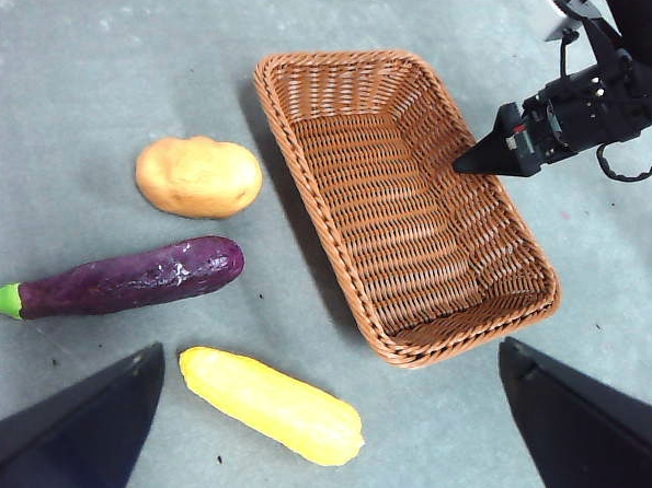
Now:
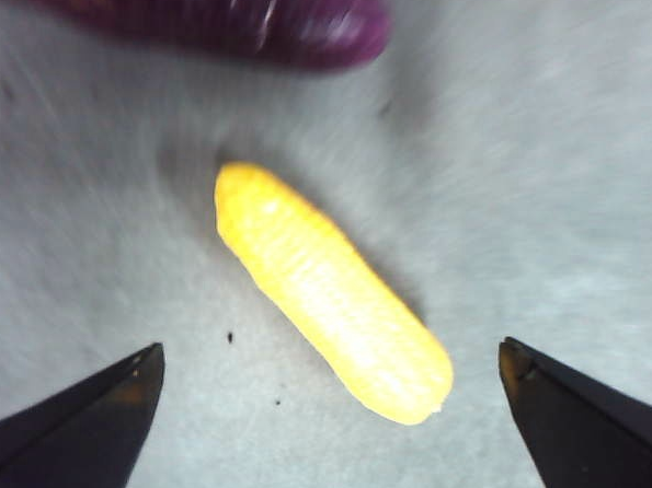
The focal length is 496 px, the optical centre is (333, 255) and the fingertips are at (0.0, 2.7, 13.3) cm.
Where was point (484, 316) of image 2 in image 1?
[376, 387]
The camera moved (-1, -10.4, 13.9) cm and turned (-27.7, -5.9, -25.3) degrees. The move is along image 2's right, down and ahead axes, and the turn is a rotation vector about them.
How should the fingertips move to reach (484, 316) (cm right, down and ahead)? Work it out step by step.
In image 1: (376, 387)
Lens distortion: small
Without the rotation = (376, 387) rotated by (27.7, 5.9, 25.3) degrees = (419, 167)
Shift in y = 167 - 316 = -149 px
Pixels from centre = 167 - 255 = -88 px
Depth = (focal length * move down - pixels from centre * move ahead) / shift = (496 * (-10.4) - (-88) * 13.9) / (-149) = (-5158.4 - (-1223.2)) / (-149) = -3935.2 / (-149) = 26.4 cm
Right of the camera = (x - centre x) * depth / focal length = (484 - 333) * 26.4 / 496 = 8.0 cm
Down from the camera = (y - centre y) * depth / focal length = (316 - 255) * 26.4 / 496 = 3.2 cm
Offset = (right, down, depth) - fingertips = (8.0, 3.2, 26.4) - (0.0, 2.7, 13.3) = (8.0, 0.5, 13.1) cm
If I closed now, would that point be between the fingertips? no
